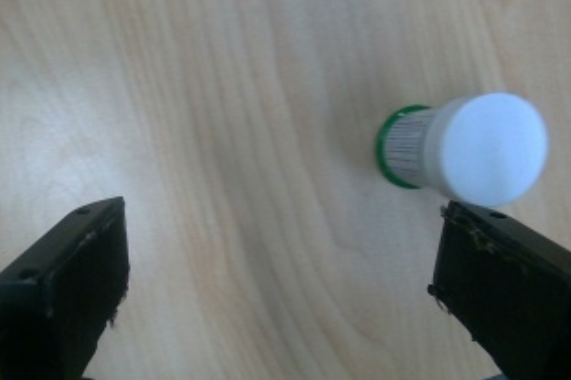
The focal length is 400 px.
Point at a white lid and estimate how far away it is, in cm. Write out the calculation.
Location: (487, 134)
Opposite edges: (425, 150), (546, 150)
Size in the image = 546 - 425 = 121 px
Physical size ≈ 4.2 cm
Depth = focal length * physical size / size in the image = 400 * 4.2 / 121 = 13.9 cm
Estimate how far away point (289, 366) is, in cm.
20.3
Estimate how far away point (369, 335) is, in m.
0.20
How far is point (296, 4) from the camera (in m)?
0.17
